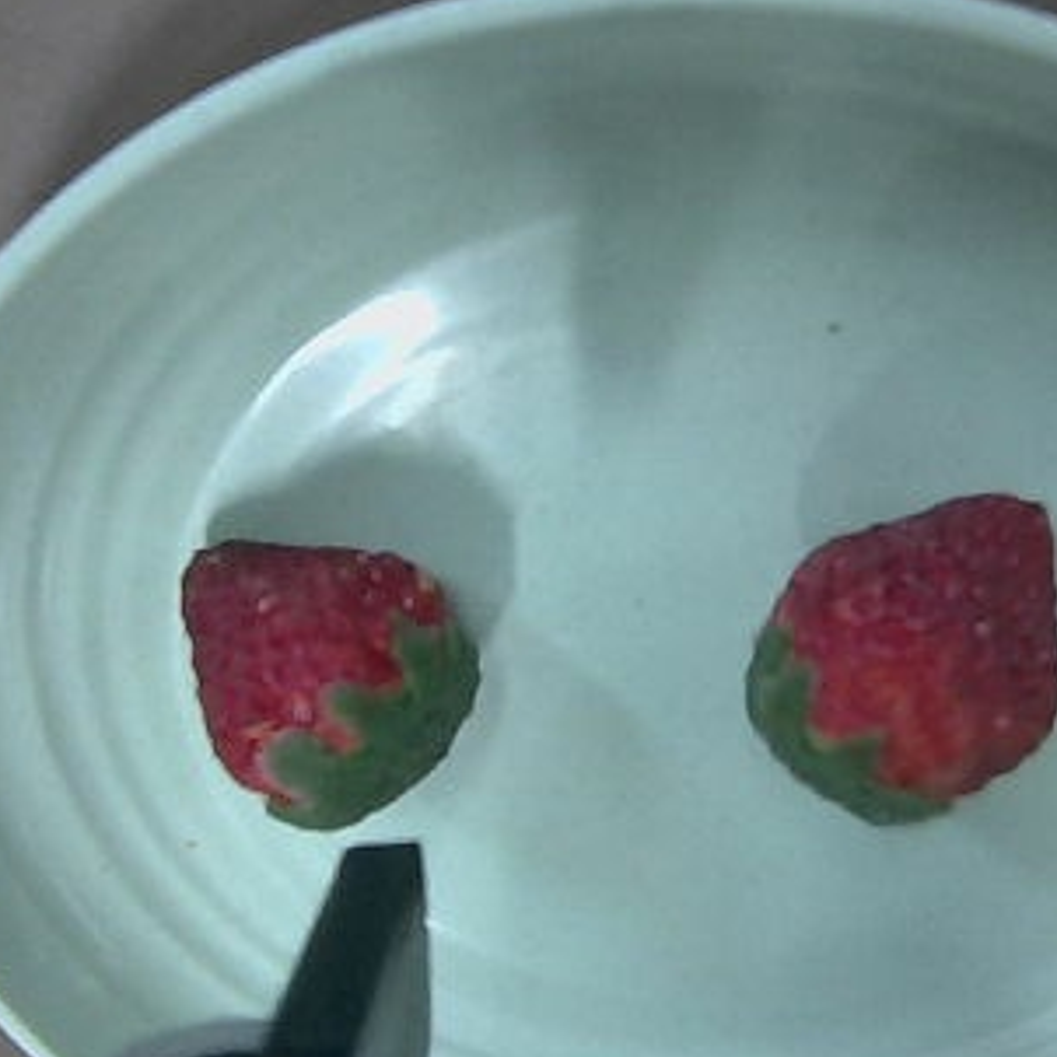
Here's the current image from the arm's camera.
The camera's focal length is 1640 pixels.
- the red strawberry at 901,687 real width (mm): 36
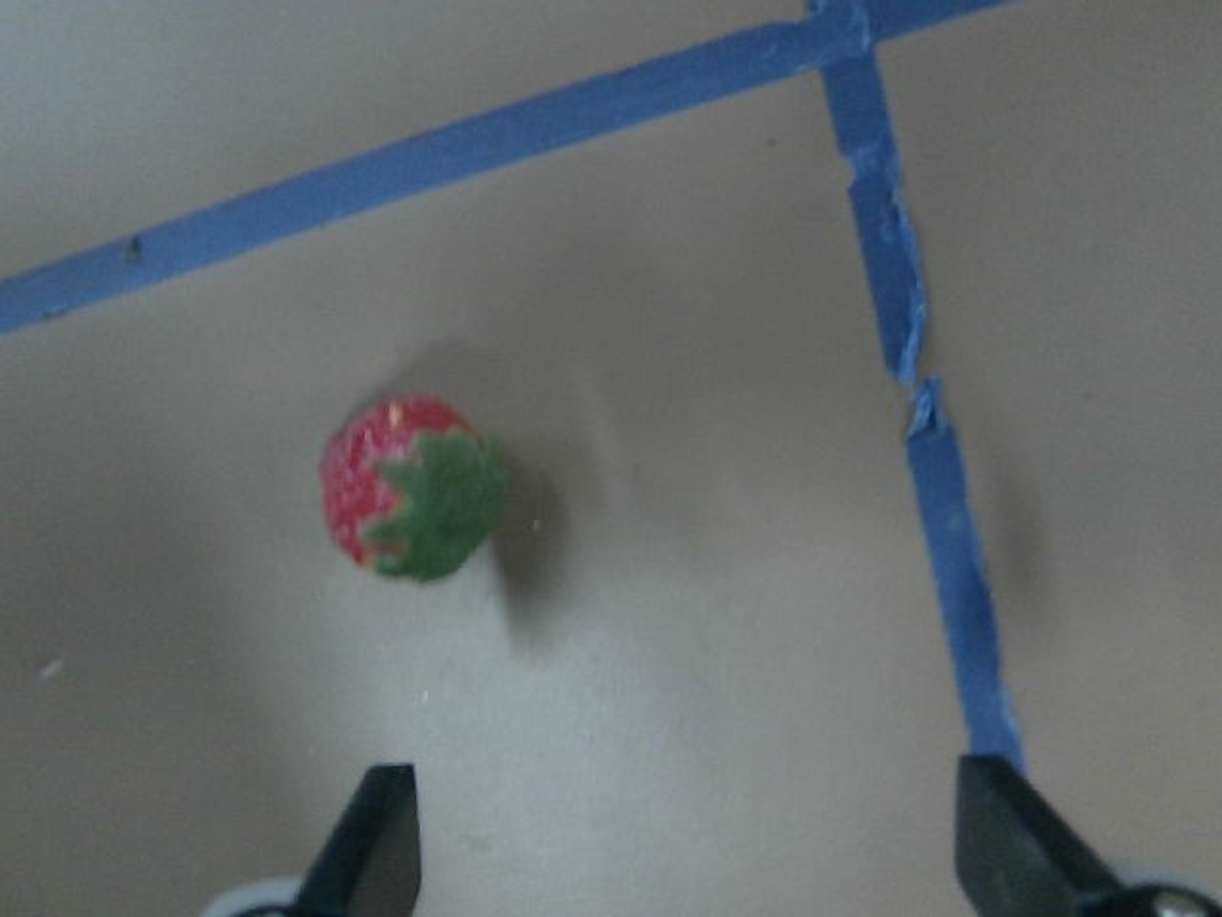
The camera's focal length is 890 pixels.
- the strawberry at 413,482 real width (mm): 37
